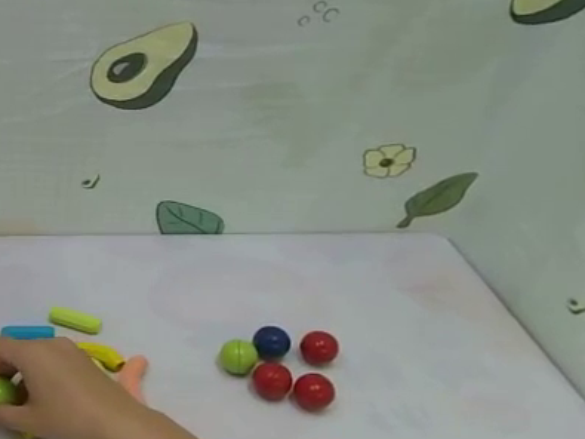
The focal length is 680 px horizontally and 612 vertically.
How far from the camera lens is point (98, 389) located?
0.464 meters

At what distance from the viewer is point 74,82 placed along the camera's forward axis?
23.43 inches

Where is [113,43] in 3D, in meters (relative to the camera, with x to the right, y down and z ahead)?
(-0.150, -0.171, 0.580)

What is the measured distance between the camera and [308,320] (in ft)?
2.413

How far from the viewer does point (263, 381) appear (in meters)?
0.629

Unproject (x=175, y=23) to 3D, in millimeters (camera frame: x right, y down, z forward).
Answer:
(-97, -188, 590)

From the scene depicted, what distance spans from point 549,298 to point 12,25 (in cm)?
58.3

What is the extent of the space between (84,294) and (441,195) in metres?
0.431

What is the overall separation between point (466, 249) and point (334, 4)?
386 millimetres

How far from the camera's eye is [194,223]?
31.16 inches

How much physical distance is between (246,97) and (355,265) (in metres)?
0.272

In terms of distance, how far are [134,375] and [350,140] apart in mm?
355

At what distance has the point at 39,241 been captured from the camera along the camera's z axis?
2.430 ft

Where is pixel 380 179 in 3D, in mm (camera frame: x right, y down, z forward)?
(91, -48, 828)

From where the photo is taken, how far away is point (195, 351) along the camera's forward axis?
656 mm

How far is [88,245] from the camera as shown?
756mm

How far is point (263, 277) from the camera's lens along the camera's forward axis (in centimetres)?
78.1
